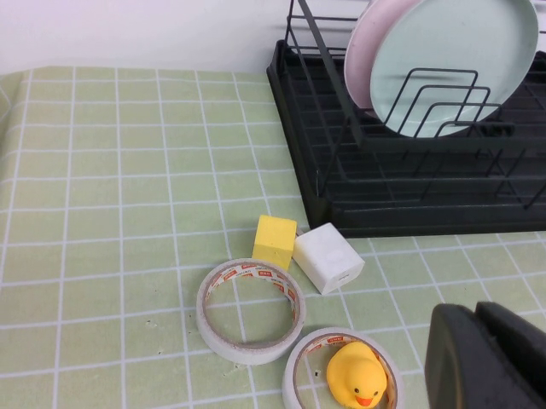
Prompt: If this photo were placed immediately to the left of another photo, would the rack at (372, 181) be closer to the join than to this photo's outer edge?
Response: yes

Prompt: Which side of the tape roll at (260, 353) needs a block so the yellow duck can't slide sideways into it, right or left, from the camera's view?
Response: right

